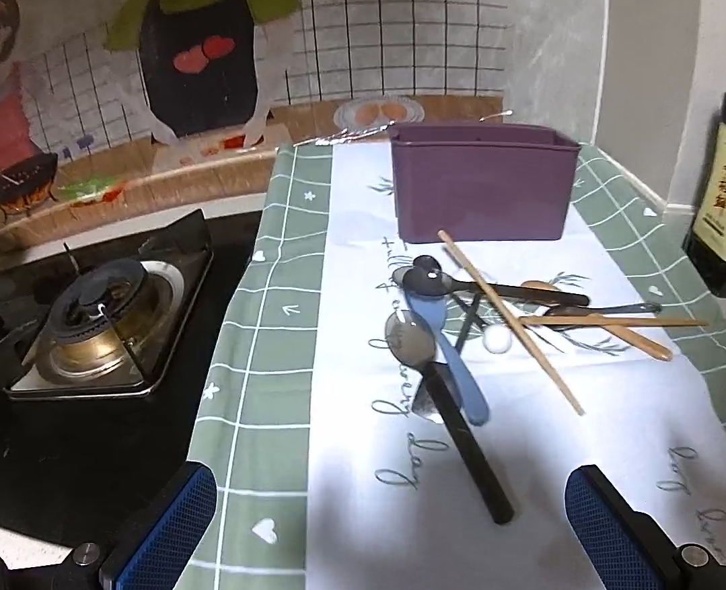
What's the range from the camera to the spot at (418, 71)?
470 millimeters.
Estimate, in the real 3D scene, the distance from the spot at (441, 306) to the spot at (93, 283).
331 millimeters.
What's nearer the camera in this picture, the spot at (391, 294) or the spot at (461, 444)?
The spot at (461, 444).
How far is the spot at (345, 521) from me, looking through this camera?
198 millimeters.
What distance is the spot at (441, 306) from the camera at?
321 millimeters.
what is distance between the spot at (345, 521) and the spot at (459, 176)
303 millimeters.
Find the distance between the spot at (418, 71) and the spot at (391, 294).
312 millimeters.
In this picture, how far from the camera is the spot at (93, 283)?
349 millimeters.
